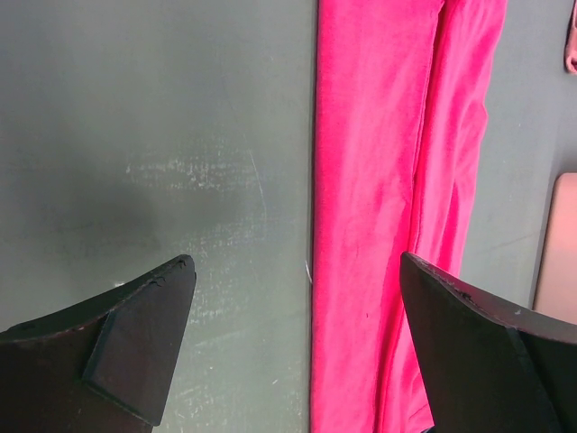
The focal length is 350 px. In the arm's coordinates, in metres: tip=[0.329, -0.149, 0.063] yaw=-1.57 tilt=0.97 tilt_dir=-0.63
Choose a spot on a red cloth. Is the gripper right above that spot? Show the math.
Red cloth: pixel (406, 63)
Where the gripper would land: (235, 243)
Error right in the image ≈ 0.127 m
Error up in the image ≈ 0.110 m
Image right, in the arm's axes = (cos(yaw), sin(yaw)) = (cos(-1.57), sin(-1.57)) = (0.001, -1.000)
Image up, in the arm's axes = (-sin(yaw), cos(yaw)) = (1.000, 0.001)
Move = error right × image right + error up × image up = 0.127 × (0.001, -1.000) + 0.110 × (1.000, 0.001) = (0.110, -0.127) m
Goal = tip + move = (0.329, -0.149) + (0.110, -0.127) = (0.439, -0.276) m
Length of the move = √(0.110² + (-0.127)²) = 0.168 m
Lined up (within 0.02 m)? 0.168 ≥ 0.02, so no
